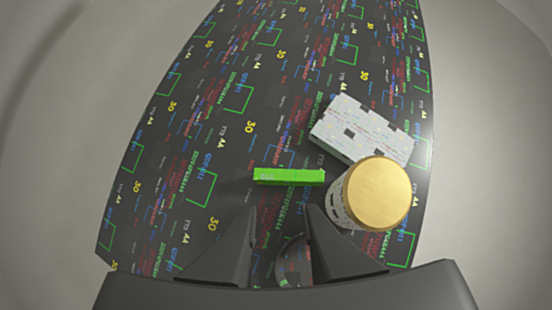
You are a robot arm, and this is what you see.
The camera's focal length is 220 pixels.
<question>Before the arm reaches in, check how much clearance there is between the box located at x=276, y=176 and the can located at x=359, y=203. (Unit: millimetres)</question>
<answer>11</answer>
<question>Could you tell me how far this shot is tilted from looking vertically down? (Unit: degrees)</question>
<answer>17</answer>
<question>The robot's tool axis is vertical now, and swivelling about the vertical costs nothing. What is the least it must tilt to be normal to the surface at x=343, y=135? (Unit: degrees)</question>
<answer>0</answer>
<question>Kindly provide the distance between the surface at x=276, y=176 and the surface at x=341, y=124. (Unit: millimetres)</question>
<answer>119</answer>
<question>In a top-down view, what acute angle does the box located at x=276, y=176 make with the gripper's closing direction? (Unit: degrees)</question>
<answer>5</answer>
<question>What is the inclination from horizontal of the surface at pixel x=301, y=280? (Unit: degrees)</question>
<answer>0</answer>
